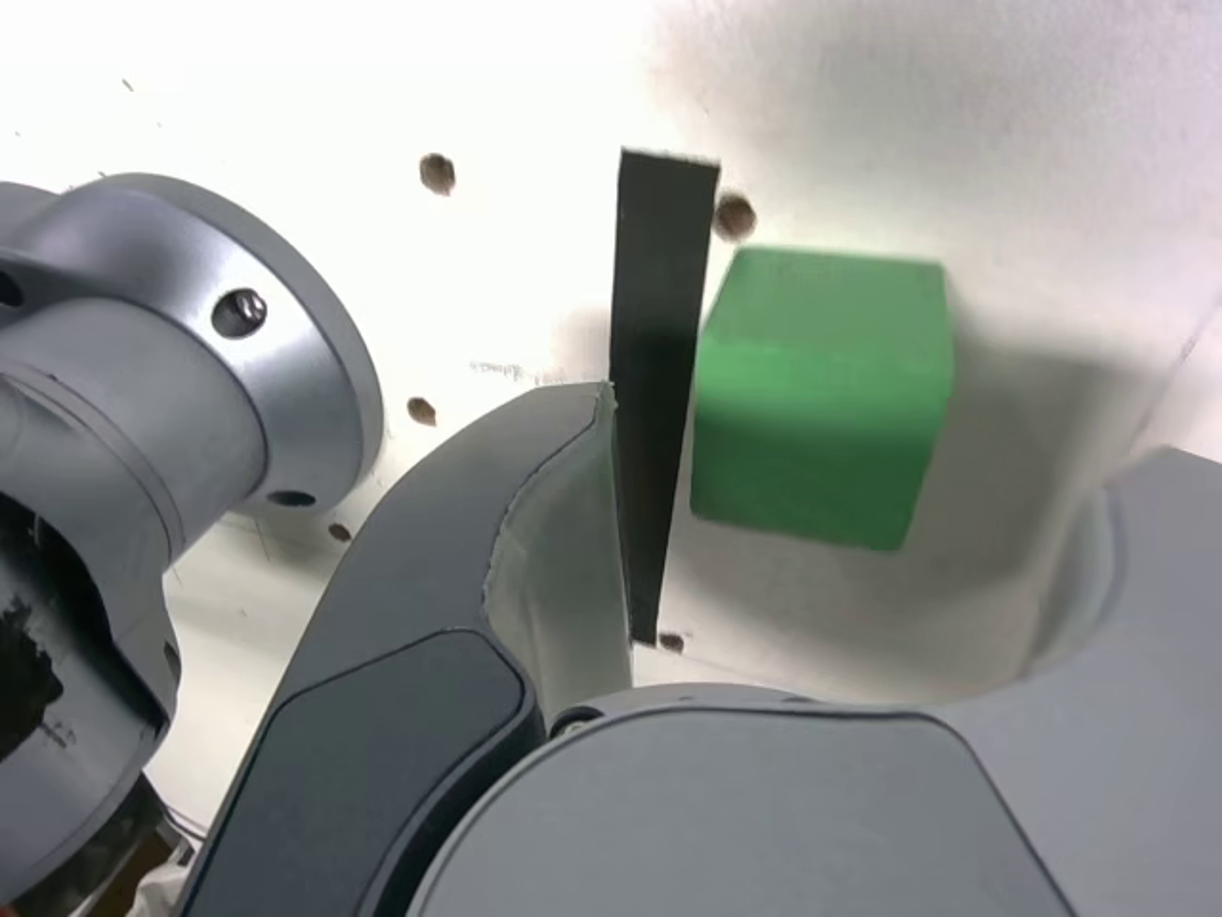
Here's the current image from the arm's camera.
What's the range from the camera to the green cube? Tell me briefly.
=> 116 millimeters or so.
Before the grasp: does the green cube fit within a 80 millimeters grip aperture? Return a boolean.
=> true
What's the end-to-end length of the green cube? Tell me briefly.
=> 55 millimeters or so.
